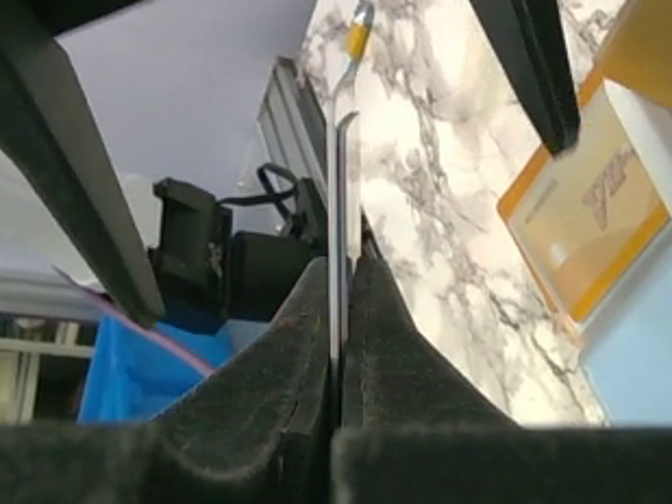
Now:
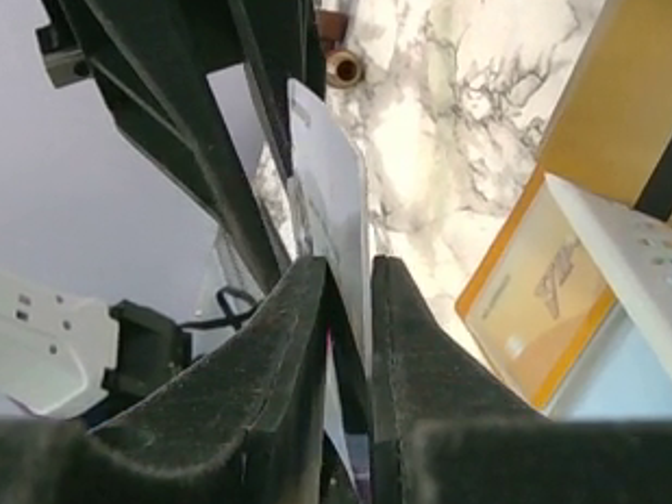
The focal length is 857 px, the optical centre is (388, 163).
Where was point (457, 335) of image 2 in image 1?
[499, 234]
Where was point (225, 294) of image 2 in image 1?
[266, 171]
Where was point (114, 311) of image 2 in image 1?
[157, 189]
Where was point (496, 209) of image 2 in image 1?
hidden
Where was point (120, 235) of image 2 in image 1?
[165, 104]
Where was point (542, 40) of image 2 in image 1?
out of view
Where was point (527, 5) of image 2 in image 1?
out of view
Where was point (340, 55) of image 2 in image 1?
out of view
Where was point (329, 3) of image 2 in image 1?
out of view
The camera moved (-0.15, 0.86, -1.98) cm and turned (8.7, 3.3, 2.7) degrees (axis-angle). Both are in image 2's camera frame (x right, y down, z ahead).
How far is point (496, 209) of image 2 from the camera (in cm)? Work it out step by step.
In image 1: hidden, so can't triangulate
Depth ≈ 40.9 cm
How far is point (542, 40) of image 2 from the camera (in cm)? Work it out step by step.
In image 1: out of view, so can't triangulate
Depth ≈ 40.1 cm
